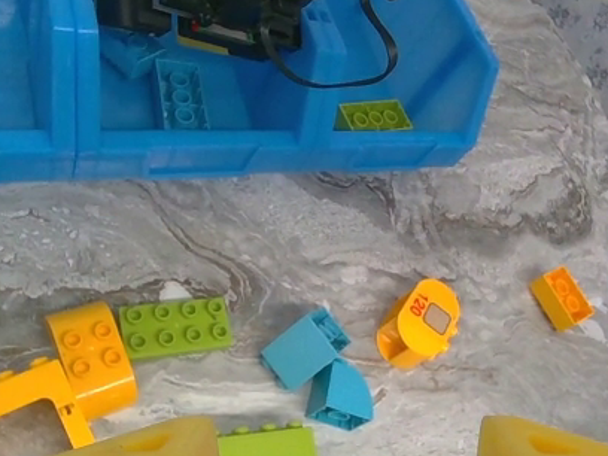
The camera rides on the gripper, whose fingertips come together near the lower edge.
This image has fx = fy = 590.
whats the distance gripper tips -> the orange square brick seen at <94, 355>
Roughly is fine.
26cm

The gripper tips — how far from the small orange brick seen at <561, 297>? Roughly is fine.
44cm

Measure the gap from the fingertips to the green brick seen at <373, 115>. Roughly is fine.
42cm

Left or right: which way must the jaws travel to line up with the green plate seen at <176, 325>?
left

How much reach is still needed along the approach axis to get level with the green plate seen at <176, 325>? Roughly is fine.
22cm

